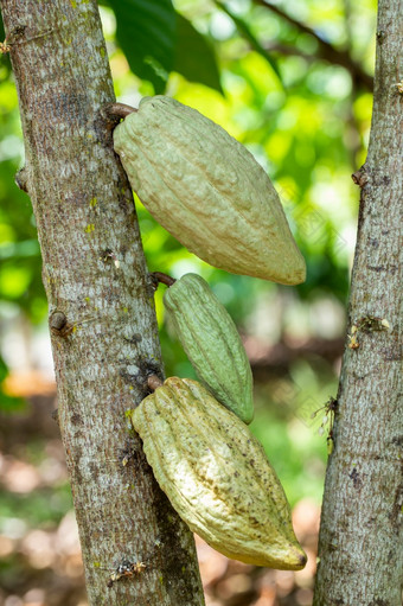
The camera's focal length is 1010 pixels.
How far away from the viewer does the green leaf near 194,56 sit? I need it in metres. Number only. 0.906
